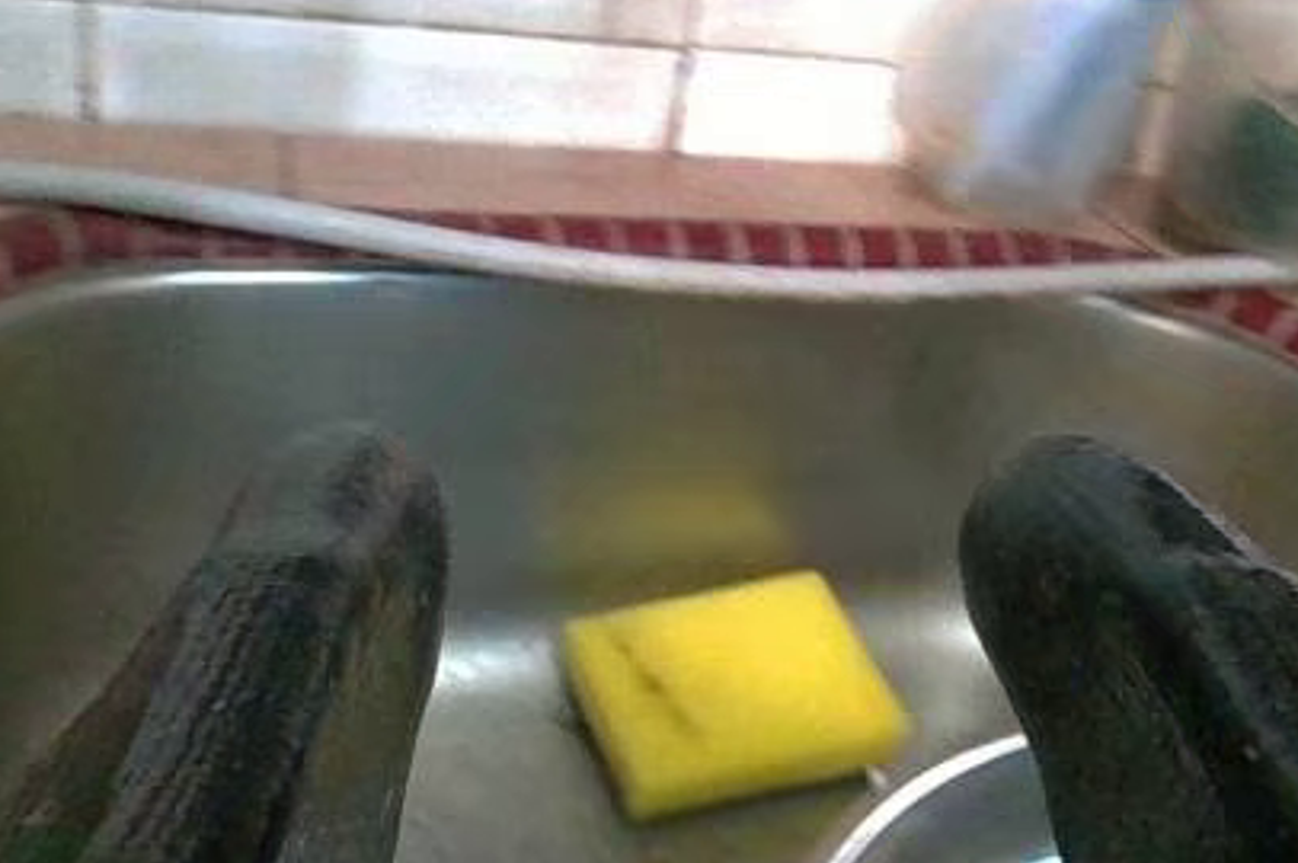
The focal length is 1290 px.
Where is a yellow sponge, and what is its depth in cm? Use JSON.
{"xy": [733, 691], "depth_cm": 39.8}
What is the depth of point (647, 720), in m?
0.386
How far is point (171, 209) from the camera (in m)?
0.329
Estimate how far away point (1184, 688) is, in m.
0.073
